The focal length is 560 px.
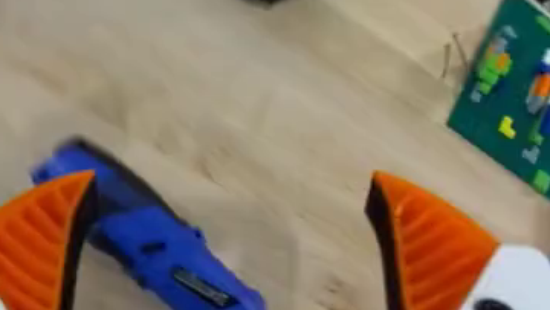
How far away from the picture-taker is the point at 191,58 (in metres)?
0.428

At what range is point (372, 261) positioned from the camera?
480 mm

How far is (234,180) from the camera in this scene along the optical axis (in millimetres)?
436

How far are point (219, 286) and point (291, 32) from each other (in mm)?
217

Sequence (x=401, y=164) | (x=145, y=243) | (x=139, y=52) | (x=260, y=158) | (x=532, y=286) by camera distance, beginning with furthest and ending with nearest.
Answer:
(x=401, y=164), (x=260, y=158), (x=139, y=52), (x=145, y=243), (x=532, y=286)

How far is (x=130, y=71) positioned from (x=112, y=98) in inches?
1.00

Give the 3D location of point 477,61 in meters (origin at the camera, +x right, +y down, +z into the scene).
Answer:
(0.189, -0.088, 0.548)

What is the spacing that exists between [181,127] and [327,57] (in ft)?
0.473

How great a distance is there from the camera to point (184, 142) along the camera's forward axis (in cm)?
42.1

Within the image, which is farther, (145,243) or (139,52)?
(139,52)

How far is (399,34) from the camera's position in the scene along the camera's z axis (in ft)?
1.686

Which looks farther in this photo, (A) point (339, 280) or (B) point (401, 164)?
(B) point (401, 164)

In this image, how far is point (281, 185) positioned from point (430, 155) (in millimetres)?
149

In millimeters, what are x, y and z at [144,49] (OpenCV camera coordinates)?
(-98, -79, 412)

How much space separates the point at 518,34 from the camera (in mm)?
571

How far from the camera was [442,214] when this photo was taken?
0.164m

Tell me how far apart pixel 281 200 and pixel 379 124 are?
0.378 ft

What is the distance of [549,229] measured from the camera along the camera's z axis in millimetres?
566

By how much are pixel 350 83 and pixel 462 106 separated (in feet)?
0.384

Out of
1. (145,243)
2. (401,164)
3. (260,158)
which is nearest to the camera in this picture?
(145,243)

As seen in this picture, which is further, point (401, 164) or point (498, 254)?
point (401, 164)

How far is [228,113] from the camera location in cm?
43.8

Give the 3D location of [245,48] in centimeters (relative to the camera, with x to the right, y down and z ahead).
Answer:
(-2.4, -8.6, 44.8)
